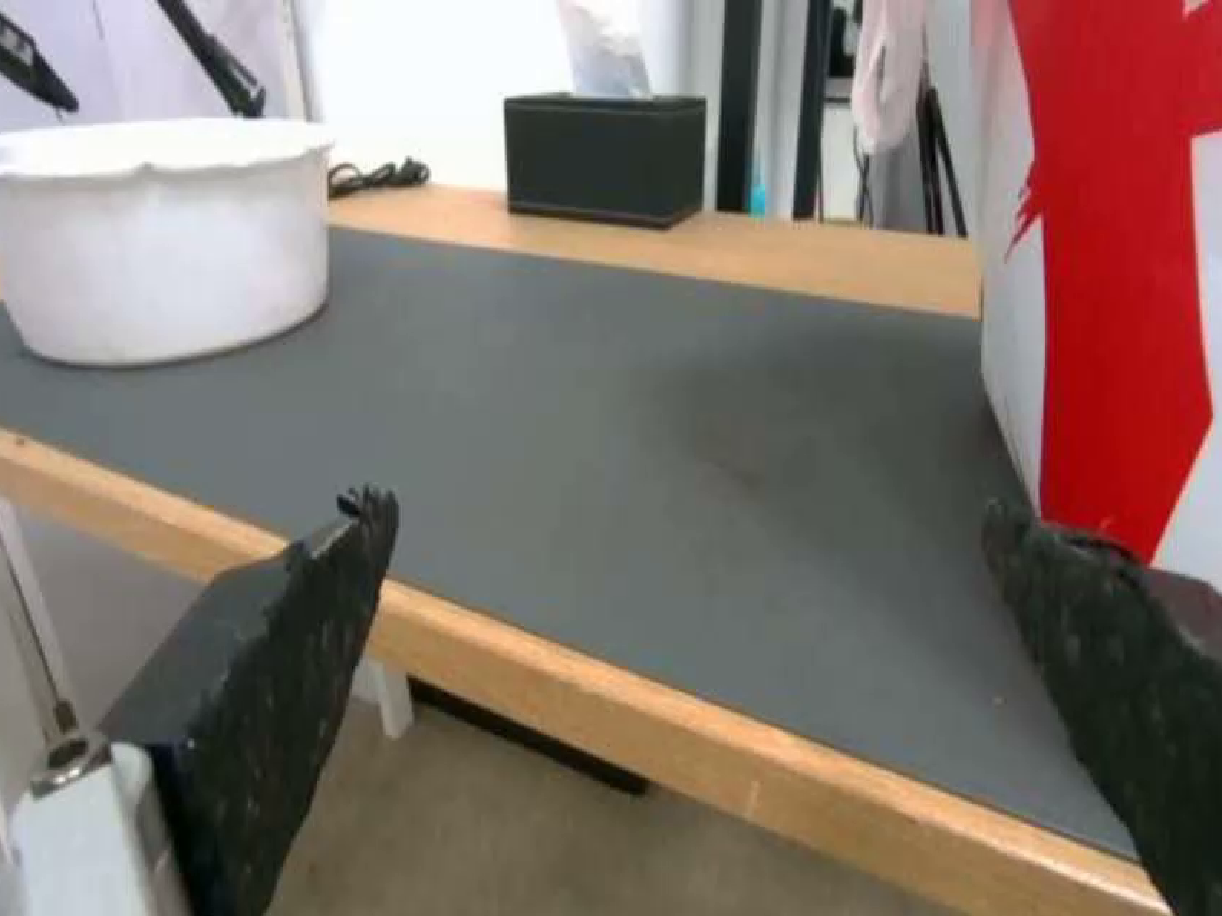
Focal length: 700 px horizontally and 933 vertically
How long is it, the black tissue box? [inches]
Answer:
around 9 in
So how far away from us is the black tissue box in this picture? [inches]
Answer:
around 30 in
